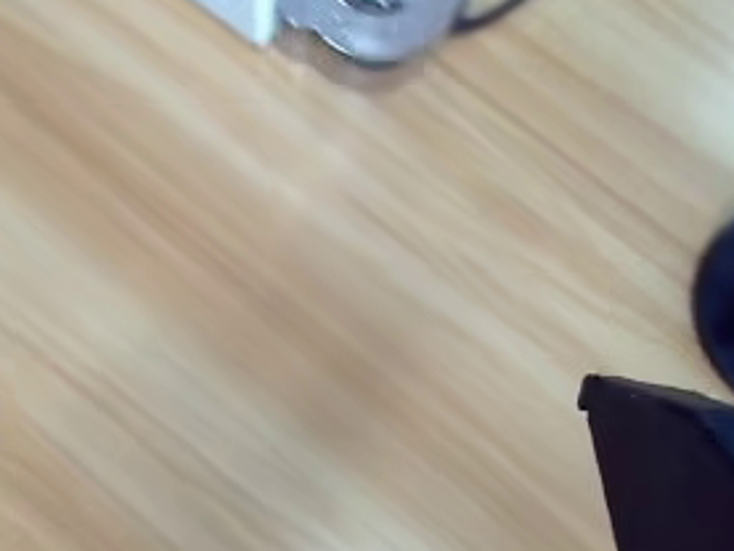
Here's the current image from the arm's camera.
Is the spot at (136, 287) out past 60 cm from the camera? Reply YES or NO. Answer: NO
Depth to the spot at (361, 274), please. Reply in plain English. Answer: Its depth is about 37.5 cm.
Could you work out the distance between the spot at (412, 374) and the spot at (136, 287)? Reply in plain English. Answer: Around 13.3 cm, point to point.
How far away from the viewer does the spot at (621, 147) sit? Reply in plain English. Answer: It's roughly 41.3 cm from the lens.
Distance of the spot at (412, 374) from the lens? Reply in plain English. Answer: Roughly 36.2 cm from the viewpoint.
